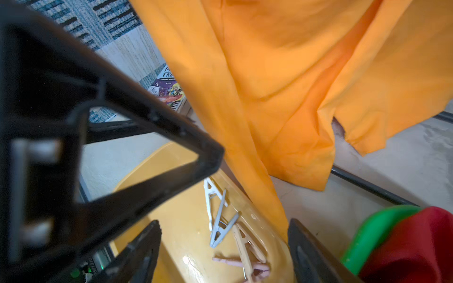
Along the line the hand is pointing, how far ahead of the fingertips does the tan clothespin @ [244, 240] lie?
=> The axial distance from the jaws to the tan clothespin @ [244, 240] is 8.3 centimeters.
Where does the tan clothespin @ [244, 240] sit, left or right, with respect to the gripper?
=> Relative to the end effector, the tan clothespin @ [244, 240] falls on the right.
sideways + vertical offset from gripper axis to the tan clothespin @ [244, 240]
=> In the tool frame, pointing the fingers straight at the tan clothespin @ [244, 240] calls for a shift of 2.8 centimeters to the right and 13.6 centimeters down.
